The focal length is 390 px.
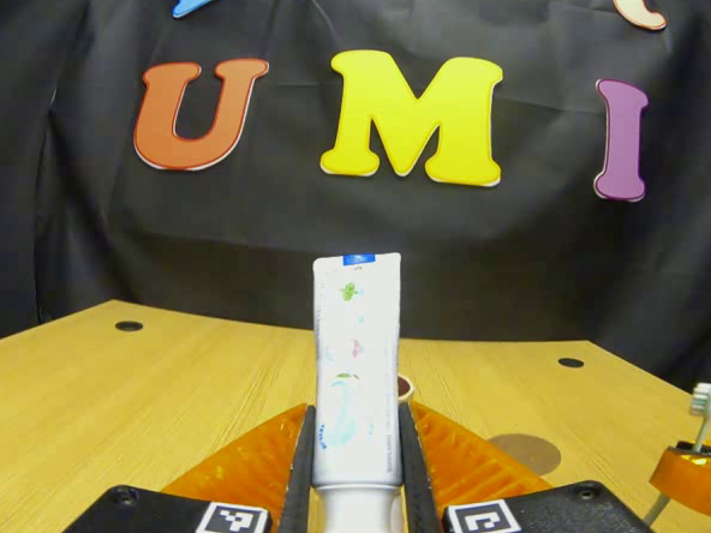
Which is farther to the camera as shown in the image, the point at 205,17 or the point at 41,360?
the point at 205,17

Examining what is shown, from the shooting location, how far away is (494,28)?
57.7cm

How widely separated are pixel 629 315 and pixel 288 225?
69.6 centimetres

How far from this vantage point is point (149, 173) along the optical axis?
64.6 cm

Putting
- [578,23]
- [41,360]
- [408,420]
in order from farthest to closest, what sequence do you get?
[578,23] → [41,360] → [408,420]

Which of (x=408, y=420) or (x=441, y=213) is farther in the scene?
(x=441, y=213)

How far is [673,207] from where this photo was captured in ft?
1.863

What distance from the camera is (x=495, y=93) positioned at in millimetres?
597

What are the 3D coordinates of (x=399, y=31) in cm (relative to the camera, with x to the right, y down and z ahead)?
(7.9, -48.6, 57.7)

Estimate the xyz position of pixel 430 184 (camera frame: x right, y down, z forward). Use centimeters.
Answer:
(12.7, -15.7, 62.6)

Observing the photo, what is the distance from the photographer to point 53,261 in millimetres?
653

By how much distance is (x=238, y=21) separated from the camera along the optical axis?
1.988ft

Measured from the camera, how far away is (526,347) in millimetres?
664

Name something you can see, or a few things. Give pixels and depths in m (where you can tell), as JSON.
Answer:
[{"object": "coaster", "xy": [524, 453]}, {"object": "tan cup", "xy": [402, 389]}, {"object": "white toothpaste tube", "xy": [356, 375], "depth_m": 0.125}, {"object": "toothbrush", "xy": [703, 401]}, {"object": "wooden desk", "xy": [76, 411], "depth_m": 0.328}]

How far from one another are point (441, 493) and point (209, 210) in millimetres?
665

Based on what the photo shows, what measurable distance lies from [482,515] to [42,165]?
963 mm

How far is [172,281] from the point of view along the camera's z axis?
2.257 feet

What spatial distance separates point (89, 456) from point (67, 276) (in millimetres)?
572
